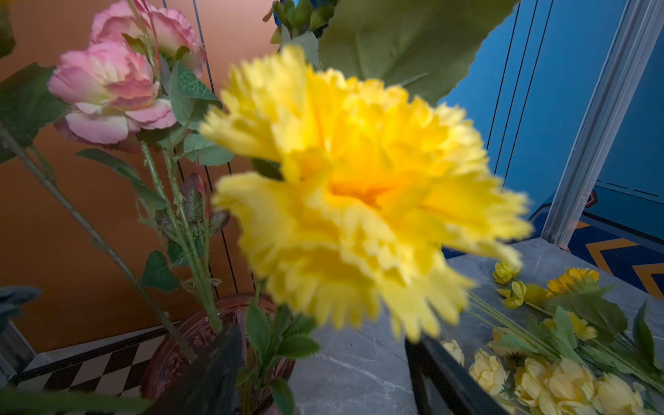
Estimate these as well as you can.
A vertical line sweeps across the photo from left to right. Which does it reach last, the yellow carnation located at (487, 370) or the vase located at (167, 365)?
the yellow carnation

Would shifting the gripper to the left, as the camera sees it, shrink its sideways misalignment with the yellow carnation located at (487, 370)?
no

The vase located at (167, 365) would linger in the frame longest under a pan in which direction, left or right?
left

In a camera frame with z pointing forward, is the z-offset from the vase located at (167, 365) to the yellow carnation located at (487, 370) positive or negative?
positive

